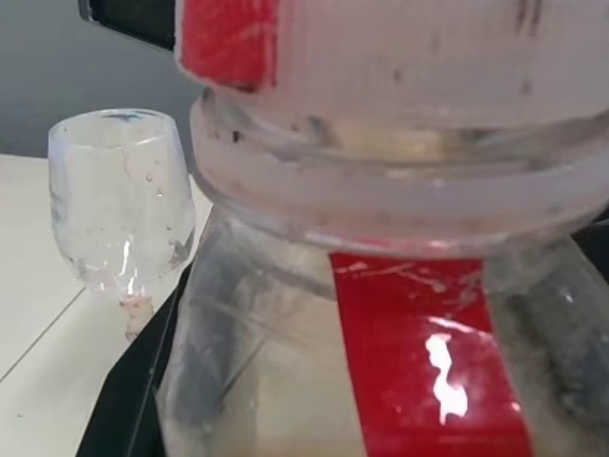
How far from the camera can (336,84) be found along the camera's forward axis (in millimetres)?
61

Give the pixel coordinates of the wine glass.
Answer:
(124,207)

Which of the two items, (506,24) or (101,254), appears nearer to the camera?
(506,24)

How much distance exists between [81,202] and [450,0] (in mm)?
233

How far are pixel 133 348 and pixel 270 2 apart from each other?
47 millimetres

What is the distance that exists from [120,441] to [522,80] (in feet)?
0.19

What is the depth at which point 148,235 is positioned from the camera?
279mm

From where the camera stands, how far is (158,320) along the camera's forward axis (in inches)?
3.12

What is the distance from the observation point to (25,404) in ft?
1.15

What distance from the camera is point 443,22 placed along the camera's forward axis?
0.187 ft

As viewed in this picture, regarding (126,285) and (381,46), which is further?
(126,285)

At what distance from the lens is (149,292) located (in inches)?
11.64

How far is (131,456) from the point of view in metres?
0.06

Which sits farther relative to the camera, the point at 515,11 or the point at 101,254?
the point at 101,254

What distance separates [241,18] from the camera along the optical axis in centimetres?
6.2

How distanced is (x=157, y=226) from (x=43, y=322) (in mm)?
195

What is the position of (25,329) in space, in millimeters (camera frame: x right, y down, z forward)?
(-197, 71, 412)

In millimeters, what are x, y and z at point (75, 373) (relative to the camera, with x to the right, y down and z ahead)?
(-146, 93, 374)
